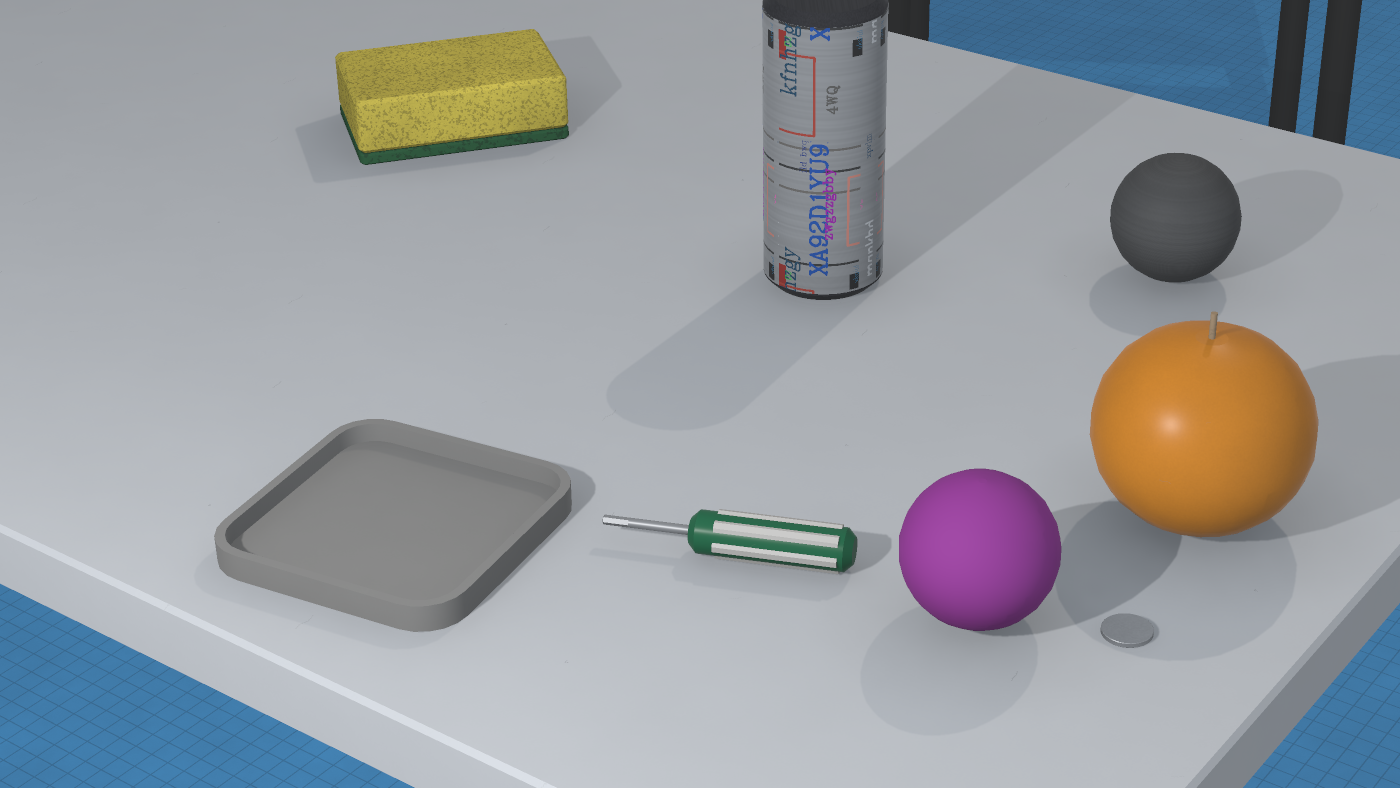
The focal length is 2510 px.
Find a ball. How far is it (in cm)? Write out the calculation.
Location: (979, 549)
Opposite edges: (899, 550), (1060, 550)
Size in pixels = 1060 - 899 = 161 px
True size ≈ 5.5 cm
Distance = focal length × true size / size in pixels = 2510 × 5.5 / 161 = 85.7 cm
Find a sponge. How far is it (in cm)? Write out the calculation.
Location: (451, 96)
Opposite edges: (340, 110), (565, 82)
Size in pixels = √((565 - 340)² + (110 - 82)²) = 227 px
True size ≈ 11.3 cm
Distance = focal length × true size / size in pixels = 2510 × 11.3 / 227 = 124.9 cm
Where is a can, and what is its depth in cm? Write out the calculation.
Location: (824, 144)
Opposite edges: (763, 150), (884, 150)
Size in pixels = 884 - 763 = 121 px
True size ≈ 5.2 cm
Distance = focal length × true size / size in pixels = 2510 × 5.2 / 121 = 107.9 cm
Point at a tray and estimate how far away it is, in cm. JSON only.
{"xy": [395, 524], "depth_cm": 94.8}
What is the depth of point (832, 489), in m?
0.97
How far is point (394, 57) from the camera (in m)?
1.26
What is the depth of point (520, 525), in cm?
94.6
